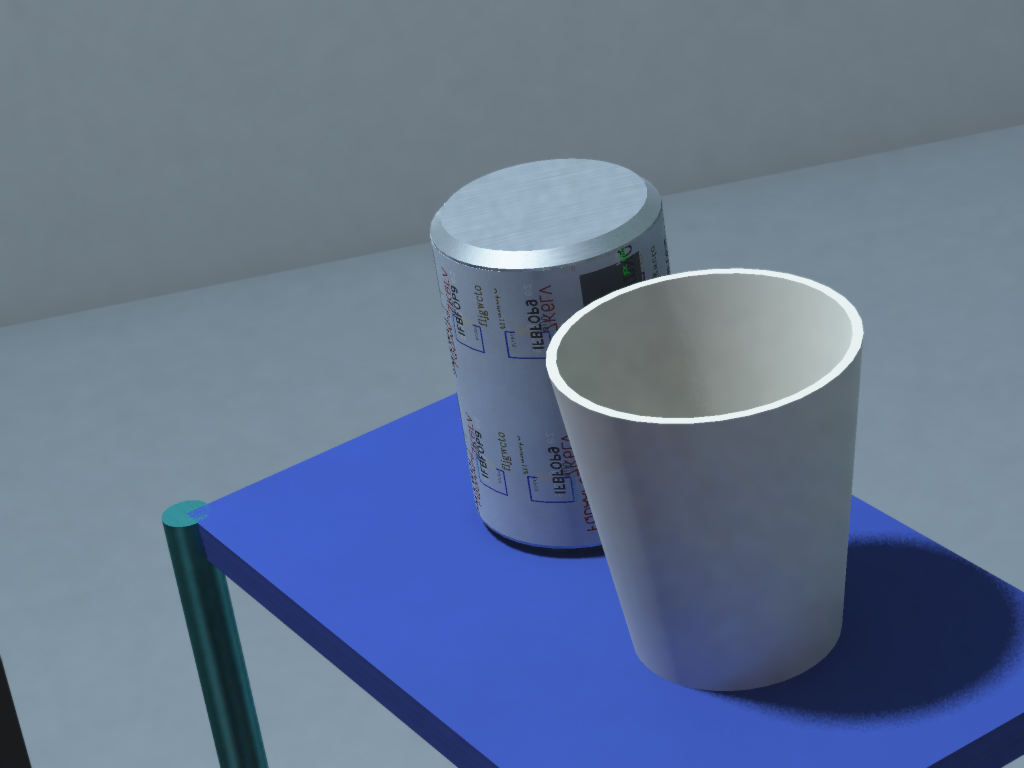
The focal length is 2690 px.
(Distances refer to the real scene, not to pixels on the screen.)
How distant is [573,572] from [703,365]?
0.087 m

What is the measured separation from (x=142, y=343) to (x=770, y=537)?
3.732m

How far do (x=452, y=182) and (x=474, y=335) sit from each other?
147.41 inches

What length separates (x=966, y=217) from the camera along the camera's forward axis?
4.419 meters

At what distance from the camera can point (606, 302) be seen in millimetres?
805

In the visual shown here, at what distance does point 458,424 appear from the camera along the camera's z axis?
3.139 ft

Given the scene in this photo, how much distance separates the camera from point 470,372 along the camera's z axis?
853 mm

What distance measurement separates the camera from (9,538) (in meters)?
3.937

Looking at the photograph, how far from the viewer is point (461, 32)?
444.8 centimetres

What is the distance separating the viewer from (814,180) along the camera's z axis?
462.0cm

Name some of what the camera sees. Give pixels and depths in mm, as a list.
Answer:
- can (510, 312): 828 mm

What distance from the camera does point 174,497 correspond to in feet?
13.043

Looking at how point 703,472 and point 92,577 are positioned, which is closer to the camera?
point 703,472

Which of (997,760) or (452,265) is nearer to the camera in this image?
(997,760)

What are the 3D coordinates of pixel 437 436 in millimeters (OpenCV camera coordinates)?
(-26, 19, 951)

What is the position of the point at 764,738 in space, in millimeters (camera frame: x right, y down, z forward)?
(73, 102, 773)

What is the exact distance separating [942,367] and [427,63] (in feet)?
3.416

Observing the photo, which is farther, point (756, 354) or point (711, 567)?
point (756, 354)
